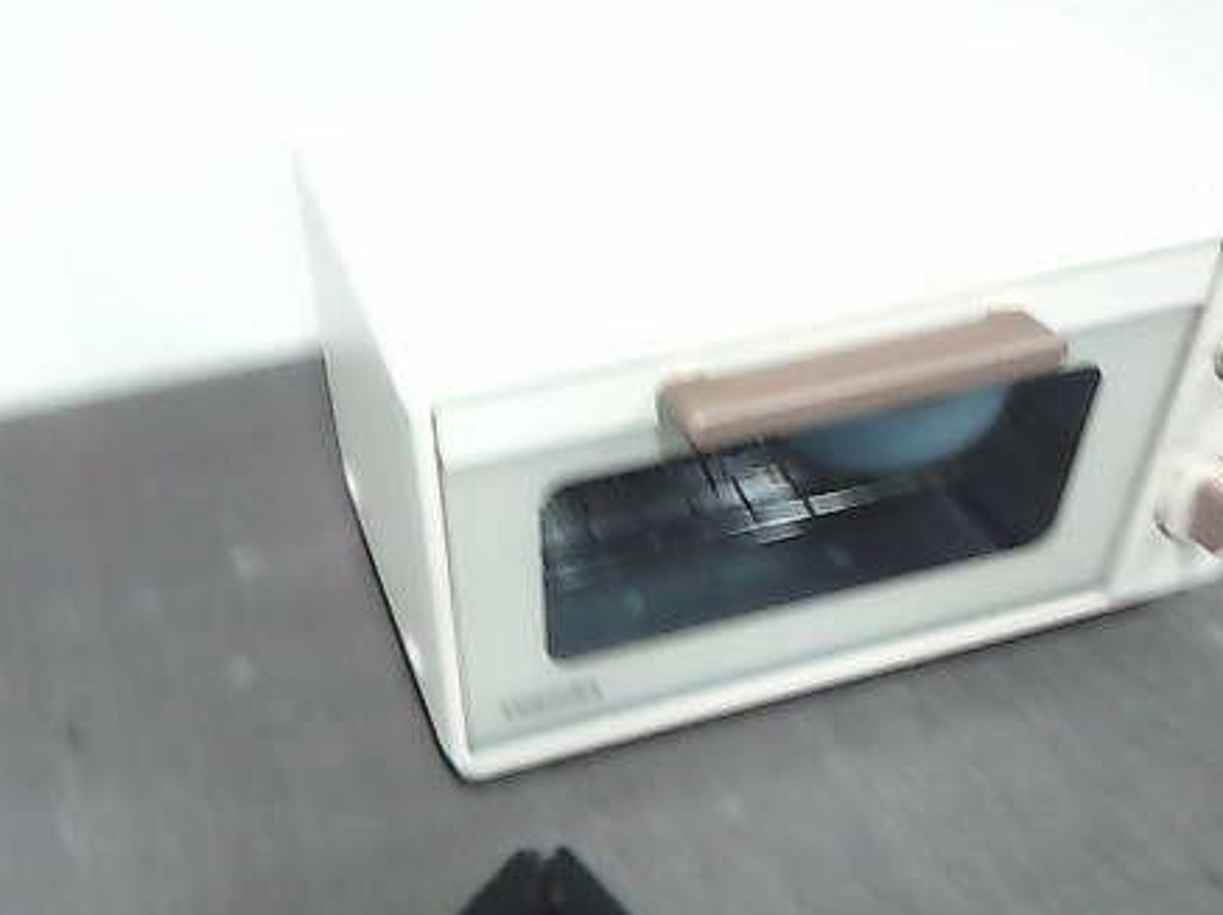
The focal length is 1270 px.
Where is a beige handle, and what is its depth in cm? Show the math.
Pixel: (997, 351)
Endpoints: (665, 421), (1058, 336)
Apparent span = √((1058 − 665)² + (421 − 336)²) = 402 px
True span ≈ 13.1 cm
Distance = focal length × true span ÷ apparent span = 1270 × 13.1 ÷ 402 = 41.4 cm
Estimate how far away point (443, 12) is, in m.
0.661
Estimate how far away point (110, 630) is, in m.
0.605
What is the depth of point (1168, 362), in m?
0.470
